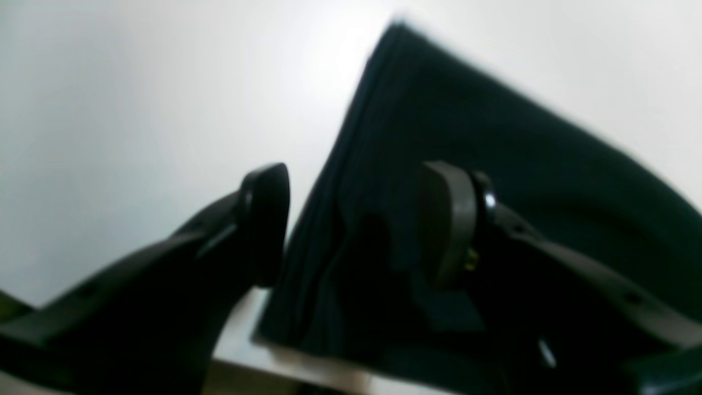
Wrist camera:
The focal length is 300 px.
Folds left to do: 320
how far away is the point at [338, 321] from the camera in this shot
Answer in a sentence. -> The range from the camera to the point at [338, 321] is 0.154 m.
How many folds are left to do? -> 320 folds
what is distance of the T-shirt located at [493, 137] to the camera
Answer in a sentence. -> From the viewpoint of this photo, the T-shirt located at [493, 137] is 0.168 m away.
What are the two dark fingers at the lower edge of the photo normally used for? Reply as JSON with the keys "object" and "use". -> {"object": "gripper fingers", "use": "grasping and holding things"}
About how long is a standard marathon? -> A standard marathon is about 42.2 kilometres long.
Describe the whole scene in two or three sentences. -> A piece of dark cloth lies on a pale, nearly white surface. Two dark gripper fingers reach in from the lower part of the view, one on each side, and the picture is rather blurry.
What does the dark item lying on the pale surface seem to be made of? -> It seems to be made of soft fabric.
